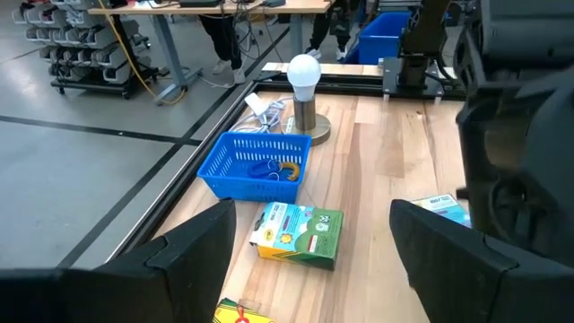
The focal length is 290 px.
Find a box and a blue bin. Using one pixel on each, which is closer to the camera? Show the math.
Box: pixel (296, 233), depth ≈ 36.1 cm
Blue bin: pixel (242, 148), depth ≈ 50.3 cm
Comparison: 36.1 < 50.3
Closer to the camera: box
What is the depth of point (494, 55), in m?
0.209
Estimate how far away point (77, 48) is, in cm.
247.6
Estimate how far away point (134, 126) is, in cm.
228.7
